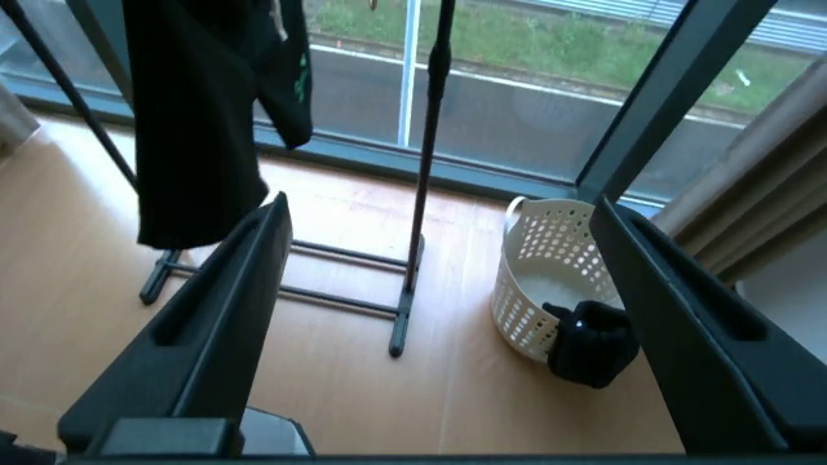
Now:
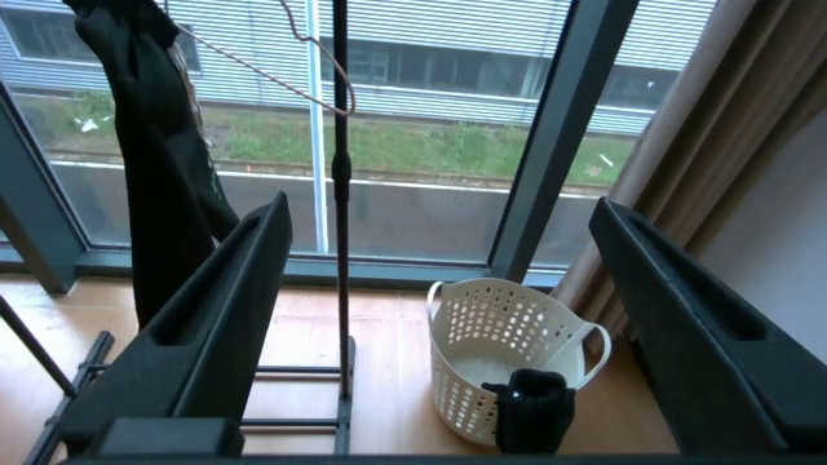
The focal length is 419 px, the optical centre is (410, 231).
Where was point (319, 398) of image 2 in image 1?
[384, 286]
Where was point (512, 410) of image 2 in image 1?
[572, 338]
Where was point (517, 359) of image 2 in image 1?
[586, 287]
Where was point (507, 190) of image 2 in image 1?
[614, 102]
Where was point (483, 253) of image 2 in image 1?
[574, 171]
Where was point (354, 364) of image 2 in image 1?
[421, 262]
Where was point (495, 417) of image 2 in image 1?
[552, 340]
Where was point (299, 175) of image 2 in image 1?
[388, 56]
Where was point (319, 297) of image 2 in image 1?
[396, 191]
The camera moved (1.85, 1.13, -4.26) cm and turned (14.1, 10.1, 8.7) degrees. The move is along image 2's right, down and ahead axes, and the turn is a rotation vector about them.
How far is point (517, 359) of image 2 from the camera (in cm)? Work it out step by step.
Match in image 1: (586, 287)
Lens distortion: small
With the camera's turn undone = (586, 287) rotated by (-14.1, -10.1, -8.7) degrees = (526, 368)
Disparity in x = 526 - 517 = 9 px, too small to triangulate
Depth by eye ~ 134.5 cm
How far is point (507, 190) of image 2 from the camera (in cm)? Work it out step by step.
Match in image 1: (614, 102)
Lens distortion: small
With the camera's turn undone = (614, 102) rotated by (-14.1, -10.1, -8.7) degrees = (510, 193)
Disparity in x = 510 - 507 = 3 px, too small to triangulate
Depth by eye ~ 157.1 cm
